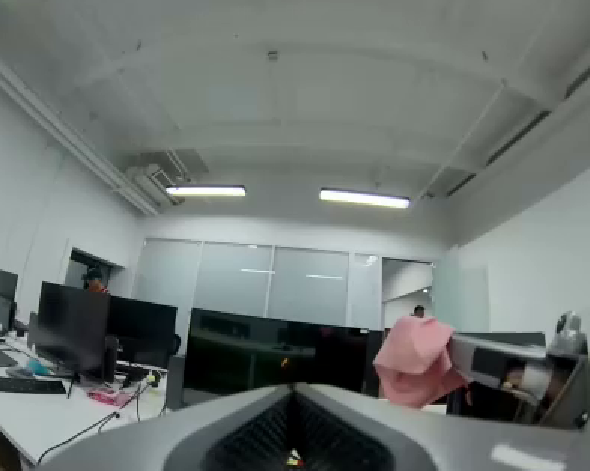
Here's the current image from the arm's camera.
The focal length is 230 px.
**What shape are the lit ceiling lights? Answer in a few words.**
Long, thin bars

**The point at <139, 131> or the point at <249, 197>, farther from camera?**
the point at <249, 197>

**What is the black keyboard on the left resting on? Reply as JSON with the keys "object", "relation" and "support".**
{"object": "black keyboard", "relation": "on", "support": "white desk"}

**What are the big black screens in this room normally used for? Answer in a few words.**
Displaying images from a computer

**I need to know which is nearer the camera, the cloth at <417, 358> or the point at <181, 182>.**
the cloth at <417, 358>

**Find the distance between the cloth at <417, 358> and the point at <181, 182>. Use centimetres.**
roughly 402 cm

